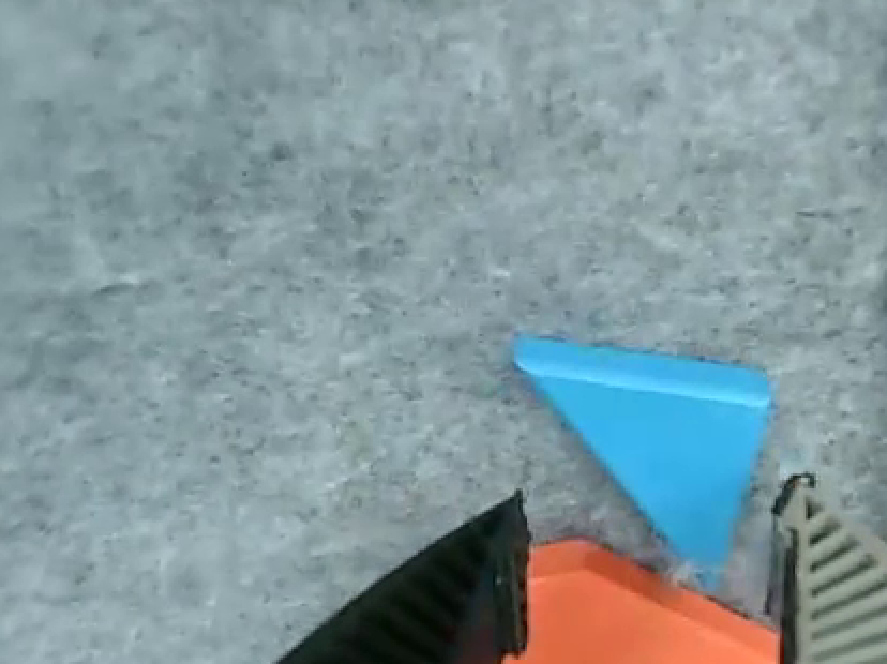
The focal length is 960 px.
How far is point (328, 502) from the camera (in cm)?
14.4
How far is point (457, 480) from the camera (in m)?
0.142
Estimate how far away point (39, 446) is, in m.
0.139
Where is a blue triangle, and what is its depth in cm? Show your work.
Pixel: (675, 427)
Edges: (606, 467), (727, 365)
Size in the image = √((727 - 606)² + (467 - 365)²) = 158 px
True size ≈ 2.1 cm
Distance = focal length × true size / size in the image = 960 × 2.1 / 158 = 12.8 cm
